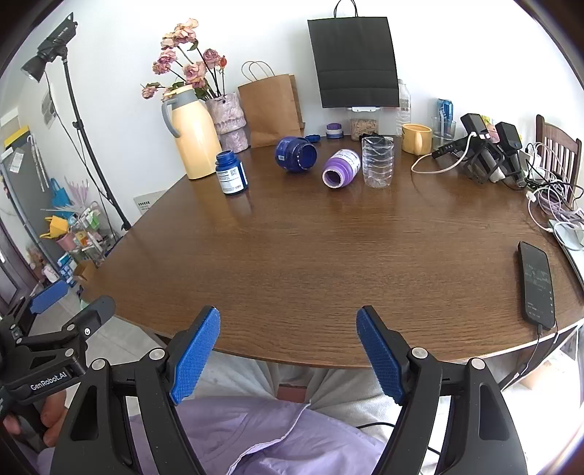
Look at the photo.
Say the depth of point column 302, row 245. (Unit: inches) 13.1 inches.
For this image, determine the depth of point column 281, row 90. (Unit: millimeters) 636 millimeters.
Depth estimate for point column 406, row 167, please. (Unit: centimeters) 47.8 centimeters.
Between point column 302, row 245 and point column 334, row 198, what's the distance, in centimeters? 14.0 centimeters.
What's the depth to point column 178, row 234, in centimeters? 42.9 centimeters.
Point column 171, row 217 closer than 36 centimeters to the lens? No.
